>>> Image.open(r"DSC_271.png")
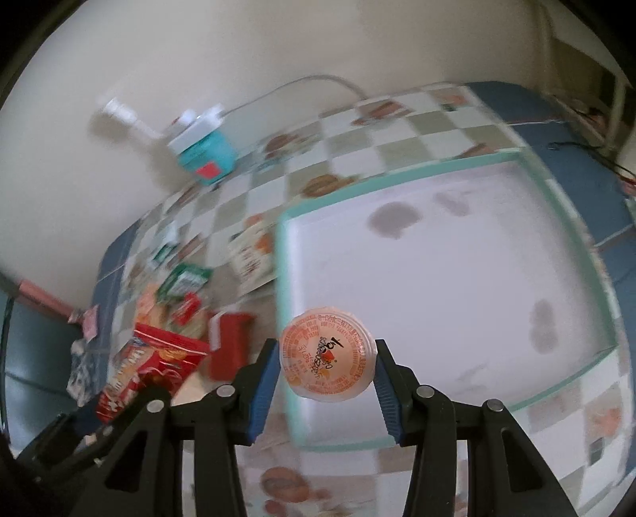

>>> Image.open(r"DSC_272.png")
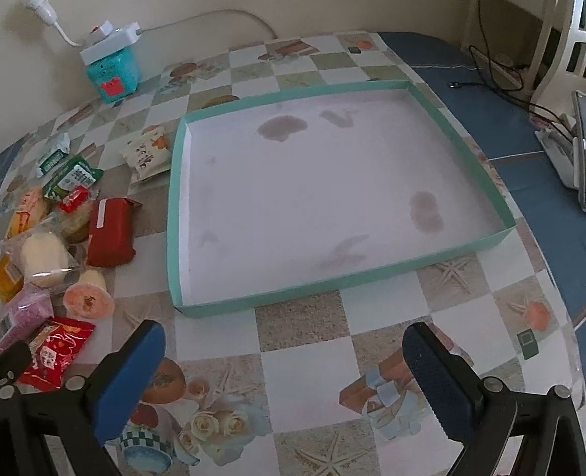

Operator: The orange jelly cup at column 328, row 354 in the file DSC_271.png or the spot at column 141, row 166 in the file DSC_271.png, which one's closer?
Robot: the orange jelly cup at column 328, row 354 in the file DSC_271.png
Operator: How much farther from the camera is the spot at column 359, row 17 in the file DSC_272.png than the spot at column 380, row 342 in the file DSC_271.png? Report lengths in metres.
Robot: 0.336 m
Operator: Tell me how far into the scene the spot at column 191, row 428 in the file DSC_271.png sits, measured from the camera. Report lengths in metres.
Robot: 0.061 m
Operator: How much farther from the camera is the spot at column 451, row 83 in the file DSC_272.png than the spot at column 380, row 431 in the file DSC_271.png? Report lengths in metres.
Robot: 0.191 m
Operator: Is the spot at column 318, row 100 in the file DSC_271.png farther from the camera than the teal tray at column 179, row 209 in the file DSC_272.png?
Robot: yep
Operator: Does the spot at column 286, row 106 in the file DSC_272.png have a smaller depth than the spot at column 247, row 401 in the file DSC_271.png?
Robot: nope
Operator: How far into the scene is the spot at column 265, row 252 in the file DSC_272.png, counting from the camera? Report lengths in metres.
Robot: 0.235 m
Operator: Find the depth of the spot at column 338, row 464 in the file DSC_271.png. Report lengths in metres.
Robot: 0.165 m
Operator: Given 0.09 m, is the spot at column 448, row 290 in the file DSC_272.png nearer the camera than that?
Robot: nope
